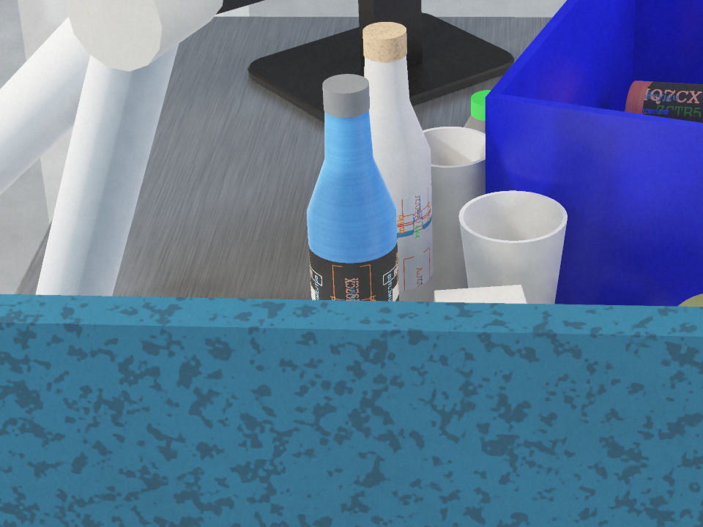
What's the distance from my viewpoint to the point at column 662, row 102? Reply in plain English.
Answer:
Roughly 1.5 meters from the viewpoint.
How far back from the lens is the cup at column 514, row 257? Reply in plain English.
Answer:
I'd say 1.2 meters.
Now find how far the cup at column 514, row 257 is from the point at column 609, row 25. Reply in plain English.
Answer:
About 0.4 meters apart.
Along the camera's viewing axis, how much farther is the point at column 664, row 35 than the point at column 192, row 31? Reply in plain English.
Answer:
Something like 0.7 meters.
Estimate the distance that separates the point at column 192, row 31 and the point at column 664, row 35. Reply in plain English.
Answer:
Close to 0.8 meters.
